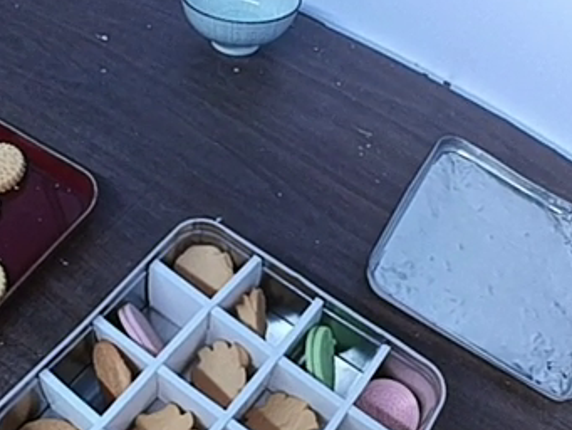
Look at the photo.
Could you estimate how far the red tray at <49, 209> is from the camera? Round it. Answer: 38 cm
what depth is the pale bowl at <240, 5> at
Round it. Answer: 55 cm
How much distance lies between the pale bowl at <240, 5> and the spot at <78, 356>, point to point? Round it. Answer: 39 cm
If I'm looking through this camera, how far away is the spot at <109, 118>? Round it. Answer: 46 cm
Need depth of the spot at <339, 393> from the camera. Round it. Answer: 31 cm
